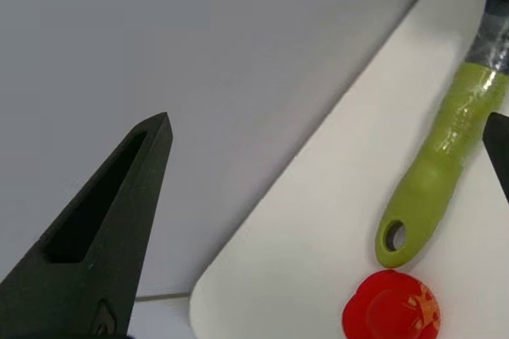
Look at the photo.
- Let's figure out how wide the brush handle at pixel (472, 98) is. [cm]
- 2.5 centimeters
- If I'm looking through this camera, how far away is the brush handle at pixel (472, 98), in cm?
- 23.0 centimeters
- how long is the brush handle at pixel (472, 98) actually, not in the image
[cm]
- 12.3 centimeters
